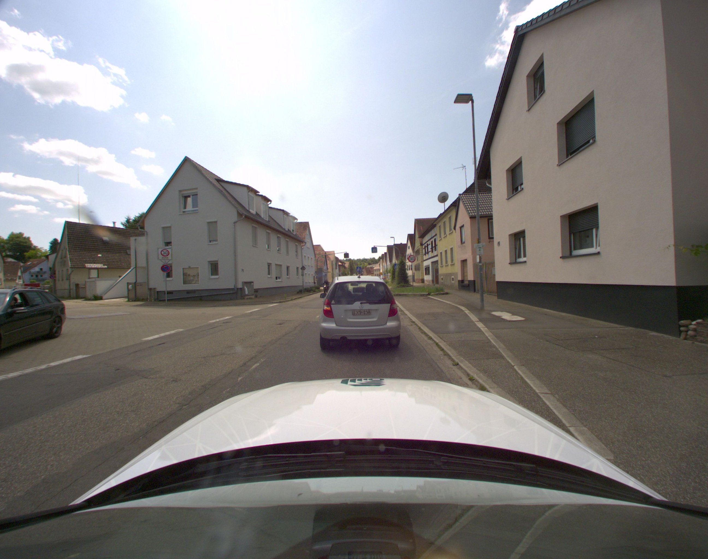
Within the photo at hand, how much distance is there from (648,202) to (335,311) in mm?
6729

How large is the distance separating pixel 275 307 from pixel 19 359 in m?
10.1

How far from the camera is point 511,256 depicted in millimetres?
11613

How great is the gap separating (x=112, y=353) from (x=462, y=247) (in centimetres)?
2037

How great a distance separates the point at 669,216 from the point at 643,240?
651 millimetres

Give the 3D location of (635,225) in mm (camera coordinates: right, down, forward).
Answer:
(5935, -1106, 5689)

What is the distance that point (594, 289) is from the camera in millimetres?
6937

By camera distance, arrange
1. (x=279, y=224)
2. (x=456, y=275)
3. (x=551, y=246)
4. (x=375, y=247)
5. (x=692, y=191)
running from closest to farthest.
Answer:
(x=692, y=191) → (x=551, y=246) → (x=456, y=275) → (x=279, y=224) → (x=375, y=247)

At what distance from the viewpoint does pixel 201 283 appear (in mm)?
20647

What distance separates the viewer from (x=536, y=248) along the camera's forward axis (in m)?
9.47

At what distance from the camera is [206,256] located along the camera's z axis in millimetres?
20618

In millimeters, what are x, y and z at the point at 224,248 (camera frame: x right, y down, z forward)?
(-10261, -2217, 20235)

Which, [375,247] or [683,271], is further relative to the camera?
[375,247]

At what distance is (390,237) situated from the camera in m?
46.0

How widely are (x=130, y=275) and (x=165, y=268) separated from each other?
14093mm

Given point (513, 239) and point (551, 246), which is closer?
point (551, 246)

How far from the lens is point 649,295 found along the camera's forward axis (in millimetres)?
5460

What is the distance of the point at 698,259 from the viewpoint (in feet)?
16.2

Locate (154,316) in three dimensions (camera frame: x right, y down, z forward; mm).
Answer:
(-9174, 1720, 11869)

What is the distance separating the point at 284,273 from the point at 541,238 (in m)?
24.8

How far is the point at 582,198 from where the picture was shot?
7.18m

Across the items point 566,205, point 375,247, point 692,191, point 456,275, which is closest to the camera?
point 692,191

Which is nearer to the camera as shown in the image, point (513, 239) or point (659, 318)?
point (659, 318)
